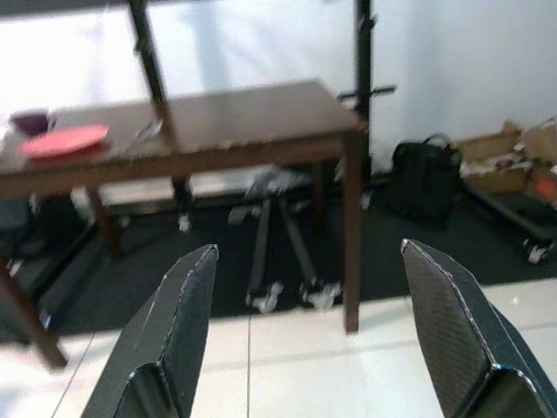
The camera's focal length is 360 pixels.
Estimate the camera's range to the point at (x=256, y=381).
Roughly 951 mm
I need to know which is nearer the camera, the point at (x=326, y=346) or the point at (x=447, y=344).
The point at (x=447, y=344)
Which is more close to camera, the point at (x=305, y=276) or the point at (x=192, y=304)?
The point at (x=192, y=304)
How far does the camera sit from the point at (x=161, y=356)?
Roughly 68 mm
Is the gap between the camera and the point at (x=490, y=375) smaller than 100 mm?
Yes
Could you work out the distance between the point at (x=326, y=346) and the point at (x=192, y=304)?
Roughly 1019 mm
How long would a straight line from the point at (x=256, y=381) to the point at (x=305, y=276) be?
Roughly 341 mm
